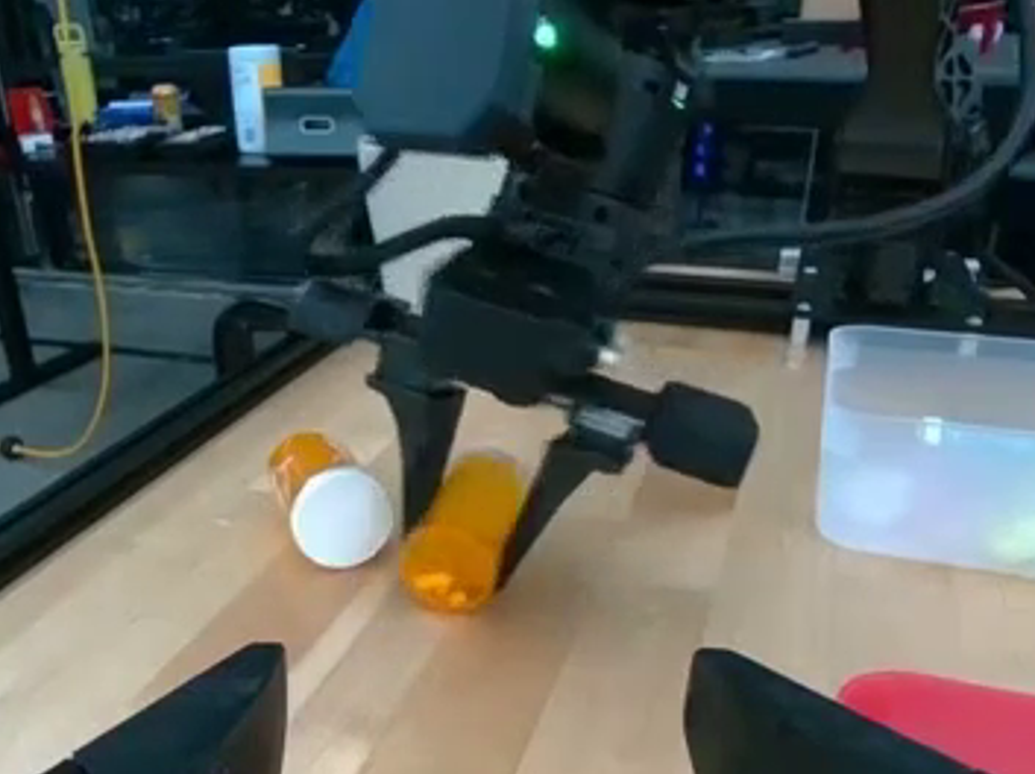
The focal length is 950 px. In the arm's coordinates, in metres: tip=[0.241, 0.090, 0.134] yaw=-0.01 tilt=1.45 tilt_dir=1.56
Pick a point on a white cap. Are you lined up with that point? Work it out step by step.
White cap: at (332, 502)
Going straight down, the gripper lands: below the image
Offset right in the image: about -0.043 m
Offset up in the image: about 0.277 m
Image right, in the arm's axes = (cos(yaw), sin(yaw)) = (cos(-0.01), sin(-0.01)) = (1.000, -0.010)
Image up, in the arm's axes = (-sin(yaw), cos(yaw)) = (0.010, 1.000)
Move = offset right * image right + offset up * image up = -0.043 * (1.000, -0.010) + 0.277 * (0.010, 1.000) = (-0.040, 0.277) m
Target = tip + move = (0.241, 0.090) + (-0.040, 0.277) = (0.201, 0.367) m
Length of the move = sqrt((-0.040)^2 + 0.277^2) = 0.280 m
Lined up (within 0.02 m)? 0.280 >= 0.02, so no
